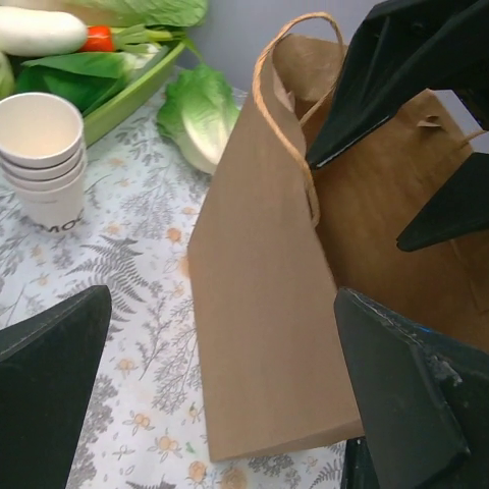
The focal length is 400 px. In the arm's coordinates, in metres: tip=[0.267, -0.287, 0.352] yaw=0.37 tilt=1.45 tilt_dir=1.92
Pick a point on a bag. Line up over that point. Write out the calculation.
Bag: at (285, 234)
Where the gripper would land: (159, 430)
Offset right in the picture ≈ 0.048 m
Offset up in the picture ≈ 0.071 m
Picture right, in the arm's axes = (cos(yaw), sin(yaw)) = (cos(0.37), sin(0.37)) = (0.932, 0.362)
Picture up, in the arm's axes = (-sin(yaw), cos(yaw)) = (-0.362, 0.932)
Move = offset right × picture right + offset up × picture up = 0.048 × (0.932, 0.362) + 0.071 × (-0.362, 0.932) = (0.019, 0.084) m
Goal = tip + move = (0.267, -0.287) + (0.019, 0.084) = (0.286, -0.203) m
Length of the move = √(0.019² + 0.084²) = 0.086 m
Already lined up (within 0.02 m)? 0.086 ≥ 0.02, so no
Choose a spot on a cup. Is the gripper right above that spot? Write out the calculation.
Cup: at (34, 127)
Where the gripper would land: (159, 430)
Offset right in the picture ≈ -0.160 m
Offset up in the picture ≈ 0.246 m
Picture right, in the arm's axes = (cos(yaw), sin(yaw)) = (cos(0.37), sin(0.37)) = (0.932, 0.362)
Picture up, in the arm's axes = (-sin(yaw), cos(yaw)) = (-0.362, 0.932)
Move = offset right × picture right + offset up × picture up = -0.160 × (0.932, 0.362) + 0.246 × (-0.362, 0.932) = (-0.238, 0.171) m
Goal = tip + move = (0.267, -0.287) + (-0.238, 0.171) = (0.029, -0.116) m
Length of the move = √((-0.238)² + 0.171²) = 0.293 m
Lined up (within 0.02 m)? 0.293 ≥ 0.02, so no
